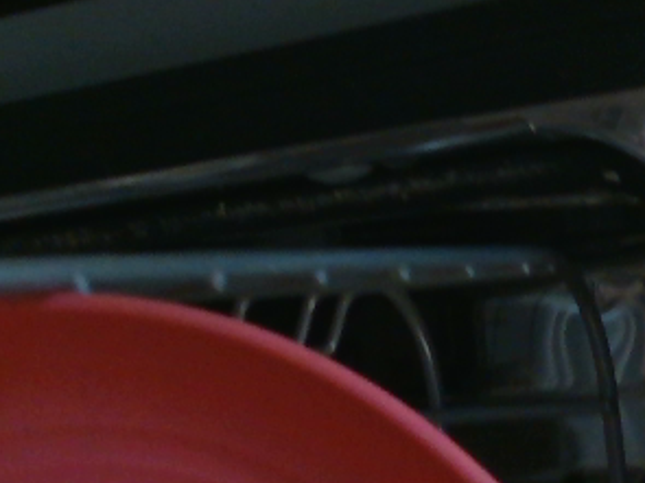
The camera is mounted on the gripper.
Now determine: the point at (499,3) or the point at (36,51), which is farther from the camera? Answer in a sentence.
That would be the point at (36,51).
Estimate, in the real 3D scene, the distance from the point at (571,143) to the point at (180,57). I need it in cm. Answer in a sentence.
I get 10.5 cm.
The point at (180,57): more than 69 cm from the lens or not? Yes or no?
No.
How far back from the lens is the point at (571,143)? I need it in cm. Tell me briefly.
31.4 cm or so.
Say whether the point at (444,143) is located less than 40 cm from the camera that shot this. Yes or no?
Yes.
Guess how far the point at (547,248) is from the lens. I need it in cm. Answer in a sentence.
It's roughly 33.9 cm from the lens.
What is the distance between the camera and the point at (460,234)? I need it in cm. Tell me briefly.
Roughly 34.8 cm.
